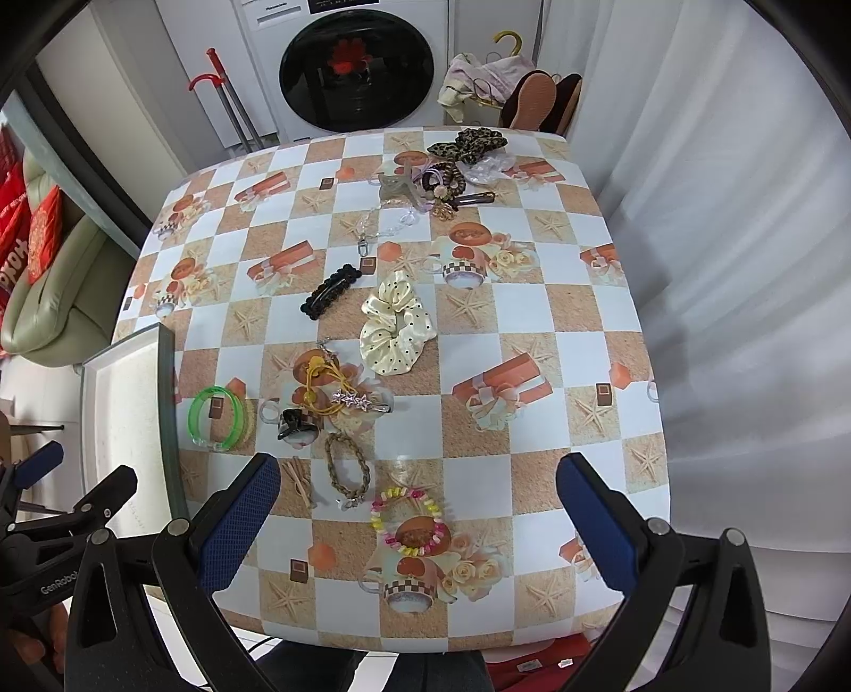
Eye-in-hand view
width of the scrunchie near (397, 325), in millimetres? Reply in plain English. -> The scrunchie near (397, 325) has a width of 75 millimetres.
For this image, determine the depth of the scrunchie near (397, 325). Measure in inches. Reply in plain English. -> The estimated depth of the scrunchie near (397, 325) from the camera is 13.3 inches.
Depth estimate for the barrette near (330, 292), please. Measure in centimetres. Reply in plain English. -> The camera sees the barrette near (330, 292) at a depth of 36.1 centimetres.
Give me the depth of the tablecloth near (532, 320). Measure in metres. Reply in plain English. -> The tablecloth near (532, 320) is at a depth of 0.351 metres.
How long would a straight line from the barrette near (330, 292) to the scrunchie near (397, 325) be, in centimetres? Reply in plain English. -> The actual distance between the barrette near (330, 292) and the scrunchie near (397, 325) is close to 9.1 centimetres.
